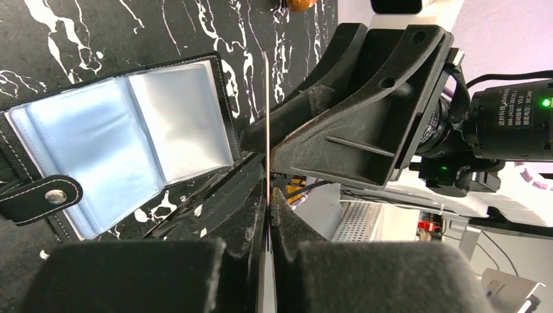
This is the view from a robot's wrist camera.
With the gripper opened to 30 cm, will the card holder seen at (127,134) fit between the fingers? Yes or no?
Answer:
yes
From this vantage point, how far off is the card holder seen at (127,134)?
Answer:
about 20.5 cm
